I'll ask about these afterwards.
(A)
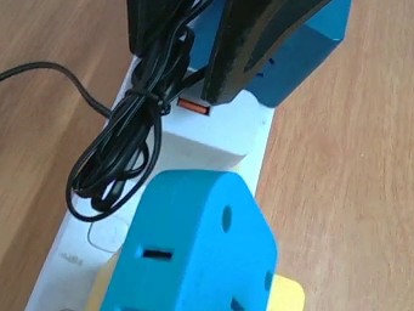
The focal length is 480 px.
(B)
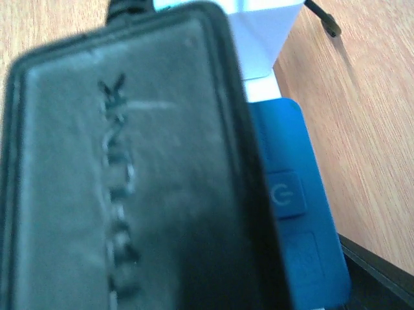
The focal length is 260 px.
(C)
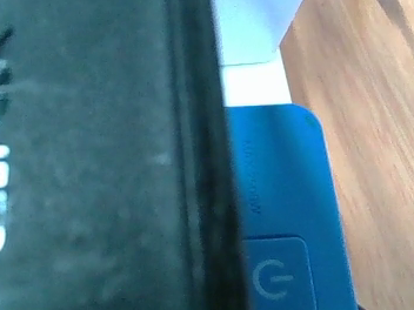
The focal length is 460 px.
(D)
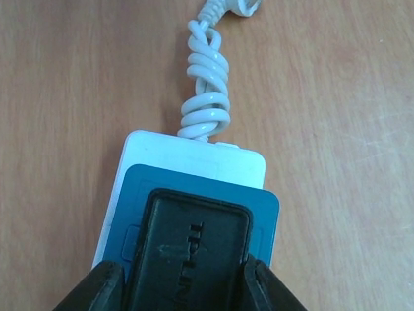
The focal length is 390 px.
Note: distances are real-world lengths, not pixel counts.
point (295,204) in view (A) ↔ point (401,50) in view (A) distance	174mm
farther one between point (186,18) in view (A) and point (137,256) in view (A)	point (186,18) in view (A)
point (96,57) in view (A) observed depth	264mm
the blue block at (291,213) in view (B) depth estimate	67mm
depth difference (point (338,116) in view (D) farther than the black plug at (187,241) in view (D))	158mm
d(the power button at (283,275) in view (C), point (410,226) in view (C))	118mm
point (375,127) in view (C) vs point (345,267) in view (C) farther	point (375,127) in view (C)
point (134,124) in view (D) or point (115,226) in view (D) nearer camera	point (115,226) in view (D)
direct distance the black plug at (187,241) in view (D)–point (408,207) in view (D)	188mm
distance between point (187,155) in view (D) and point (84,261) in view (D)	88mm
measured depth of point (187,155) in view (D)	207mm
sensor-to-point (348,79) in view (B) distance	180mm
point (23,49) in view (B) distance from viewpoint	191mm
